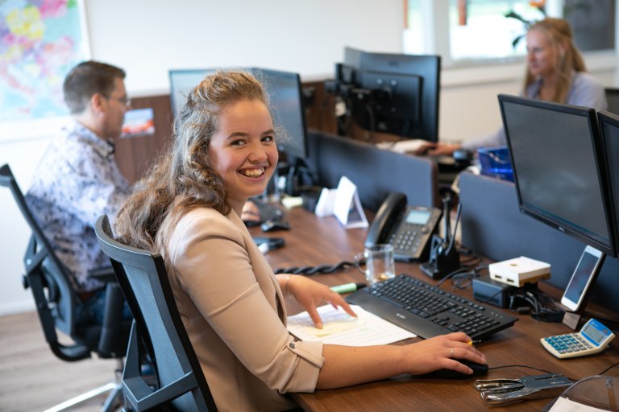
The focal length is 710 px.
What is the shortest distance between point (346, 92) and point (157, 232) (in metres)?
2.01

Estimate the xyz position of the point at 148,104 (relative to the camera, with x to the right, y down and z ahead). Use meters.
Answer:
(-0.78, -0.50, 3.47)

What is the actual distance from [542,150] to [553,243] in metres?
0.29

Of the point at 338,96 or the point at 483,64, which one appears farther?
the point at 483,64

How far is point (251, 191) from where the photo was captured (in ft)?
4.80

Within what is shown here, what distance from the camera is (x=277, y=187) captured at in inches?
125

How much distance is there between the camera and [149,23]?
13.6 ft

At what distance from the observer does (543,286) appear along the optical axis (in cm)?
183

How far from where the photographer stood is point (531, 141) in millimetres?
1699

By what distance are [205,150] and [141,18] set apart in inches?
116

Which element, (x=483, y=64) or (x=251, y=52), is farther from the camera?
(x=483, y=64)

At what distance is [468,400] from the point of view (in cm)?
127

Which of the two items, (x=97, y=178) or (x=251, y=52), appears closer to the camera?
(x=97, y=178)

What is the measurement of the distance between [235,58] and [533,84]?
70.0 inches

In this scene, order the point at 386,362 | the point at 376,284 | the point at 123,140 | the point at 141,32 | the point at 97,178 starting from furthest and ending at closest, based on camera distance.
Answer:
the point at 141,32 > the point at 123,140 > the point at 97,178 > the point at 376,284 > the point at 386,362

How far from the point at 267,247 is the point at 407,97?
1.00 metres

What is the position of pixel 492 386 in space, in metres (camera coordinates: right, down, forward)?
(0.34, 0.33, 1.31)

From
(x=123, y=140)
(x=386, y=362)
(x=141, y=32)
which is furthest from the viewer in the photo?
(x=141, y=32)

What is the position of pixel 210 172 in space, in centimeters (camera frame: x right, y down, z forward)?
(-20, -7, 145)

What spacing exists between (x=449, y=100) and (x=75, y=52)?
101 inches

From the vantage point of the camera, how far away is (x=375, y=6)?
4.75 meters

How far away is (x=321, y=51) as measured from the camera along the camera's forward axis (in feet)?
15.1

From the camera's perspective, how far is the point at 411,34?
502 cm
